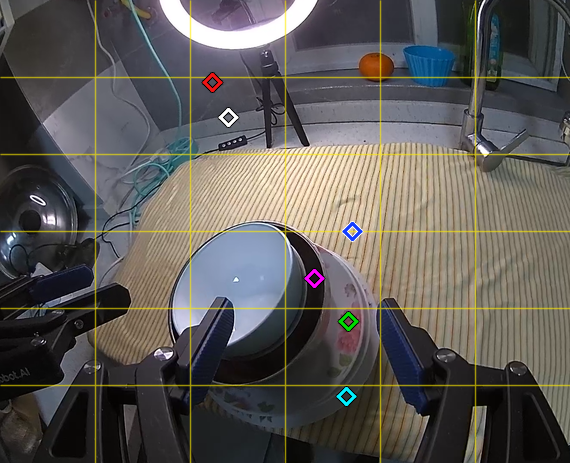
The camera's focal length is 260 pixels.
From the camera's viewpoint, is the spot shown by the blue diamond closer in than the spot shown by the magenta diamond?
No.
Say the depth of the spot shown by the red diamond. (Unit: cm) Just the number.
54.8
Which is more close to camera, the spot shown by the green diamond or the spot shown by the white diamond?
spot shown by the green diamond
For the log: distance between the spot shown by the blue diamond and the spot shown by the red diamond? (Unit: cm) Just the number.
50.0
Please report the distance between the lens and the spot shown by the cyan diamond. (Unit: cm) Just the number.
18.9
